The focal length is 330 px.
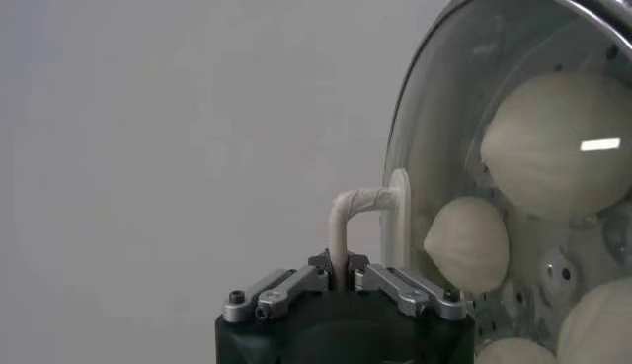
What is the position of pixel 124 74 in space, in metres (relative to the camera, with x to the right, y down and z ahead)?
(-0.261, -0.147, 0.436)

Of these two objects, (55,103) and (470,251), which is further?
(55,103)

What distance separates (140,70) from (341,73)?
27.5 centimetres

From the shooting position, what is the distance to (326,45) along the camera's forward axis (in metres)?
0.458

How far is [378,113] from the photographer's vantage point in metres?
0.479

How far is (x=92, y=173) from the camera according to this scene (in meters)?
0.439

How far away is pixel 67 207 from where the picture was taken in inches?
17.26

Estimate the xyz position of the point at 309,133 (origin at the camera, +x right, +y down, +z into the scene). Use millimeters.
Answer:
(-12, -73, 472)

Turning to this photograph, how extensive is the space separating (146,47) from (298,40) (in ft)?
0.678

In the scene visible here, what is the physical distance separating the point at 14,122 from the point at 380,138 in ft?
1.642

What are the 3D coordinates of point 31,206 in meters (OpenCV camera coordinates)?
(-0.388, 0.031, 0.435)

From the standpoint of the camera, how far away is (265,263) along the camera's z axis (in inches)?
18.61

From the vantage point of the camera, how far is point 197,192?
46.0 centimetres

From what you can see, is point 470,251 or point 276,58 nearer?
point 470,251

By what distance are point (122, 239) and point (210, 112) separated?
215 mm

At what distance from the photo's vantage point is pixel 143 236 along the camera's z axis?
17.80 inches

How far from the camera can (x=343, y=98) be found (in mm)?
471

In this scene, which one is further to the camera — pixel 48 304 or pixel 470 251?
pixel 48 304

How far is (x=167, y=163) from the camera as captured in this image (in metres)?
0.447

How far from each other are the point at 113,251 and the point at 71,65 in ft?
0.842

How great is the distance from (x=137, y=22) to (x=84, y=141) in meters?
0.177
